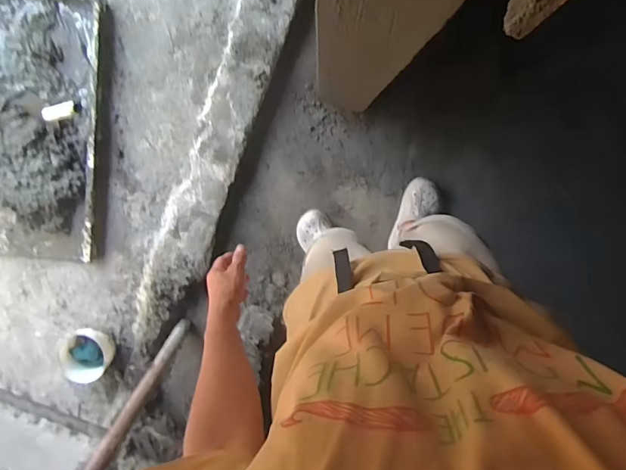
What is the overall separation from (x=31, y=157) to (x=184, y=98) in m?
0.501

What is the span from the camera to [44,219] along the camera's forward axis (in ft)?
4.482

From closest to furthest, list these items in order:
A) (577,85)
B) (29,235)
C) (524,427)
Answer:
(524,427)
(577,85)
(29,235)

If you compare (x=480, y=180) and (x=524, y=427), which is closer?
(x=524, y=427)

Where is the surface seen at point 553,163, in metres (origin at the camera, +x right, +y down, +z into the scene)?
(0.764, -0.227, 1.347)

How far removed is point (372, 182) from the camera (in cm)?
138.0

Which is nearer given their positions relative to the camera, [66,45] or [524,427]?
[524,427]

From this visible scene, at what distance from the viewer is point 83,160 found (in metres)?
1.316

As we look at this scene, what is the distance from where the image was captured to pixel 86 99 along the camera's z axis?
4.279 ft

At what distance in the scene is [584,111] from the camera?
49.65 inches

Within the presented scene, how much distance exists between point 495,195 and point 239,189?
85.1cm

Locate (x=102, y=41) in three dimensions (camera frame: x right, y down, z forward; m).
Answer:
(-0.653, -0.601, 1.288)

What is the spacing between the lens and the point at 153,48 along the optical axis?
1.312 metres

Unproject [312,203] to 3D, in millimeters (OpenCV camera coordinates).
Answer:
(-1, -103, 1394)

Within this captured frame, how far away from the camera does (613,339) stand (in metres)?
1.266

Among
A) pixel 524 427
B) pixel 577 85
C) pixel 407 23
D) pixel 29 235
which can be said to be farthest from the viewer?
pixel 29 235

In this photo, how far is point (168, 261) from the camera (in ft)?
4.535

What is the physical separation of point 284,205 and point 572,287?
3.098 ft

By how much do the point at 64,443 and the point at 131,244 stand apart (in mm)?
745

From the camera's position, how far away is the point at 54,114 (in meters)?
1.178

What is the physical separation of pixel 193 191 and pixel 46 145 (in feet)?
1.520

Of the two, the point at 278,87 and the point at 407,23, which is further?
the point at 278,87

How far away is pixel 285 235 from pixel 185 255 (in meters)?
0.328
